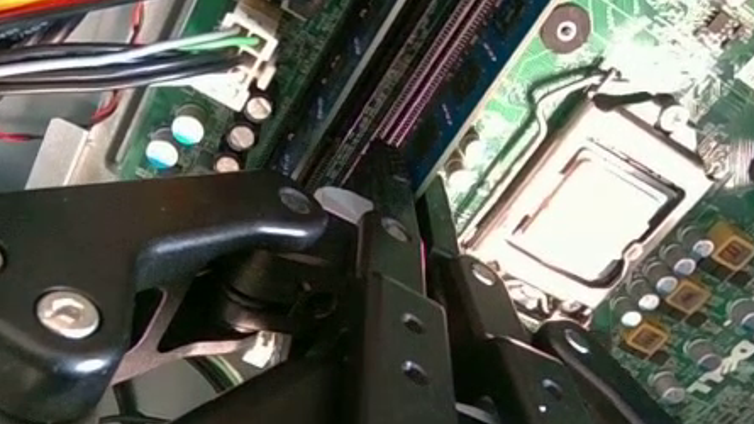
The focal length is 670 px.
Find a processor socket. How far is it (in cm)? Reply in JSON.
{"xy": [610, 185], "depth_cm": 18.0}
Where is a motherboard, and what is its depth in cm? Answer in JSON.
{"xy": [632, 66], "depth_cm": 16.7}
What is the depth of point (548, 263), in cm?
19.3
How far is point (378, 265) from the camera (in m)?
0.12
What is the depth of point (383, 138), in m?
0.17
